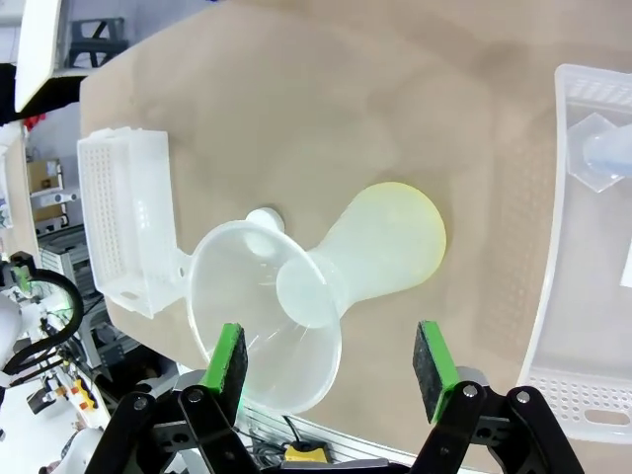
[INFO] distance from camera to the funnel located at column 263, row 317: 216mm
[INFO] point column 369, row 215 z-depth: 266mm
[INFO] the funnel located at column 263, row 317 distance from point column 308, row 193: 202mm
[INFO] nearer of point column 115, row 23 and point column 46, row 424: point column 115, row 23
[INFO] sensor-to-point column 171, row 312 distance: 597mm
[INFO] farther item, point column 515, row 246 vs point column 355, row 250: point column 515, row 246
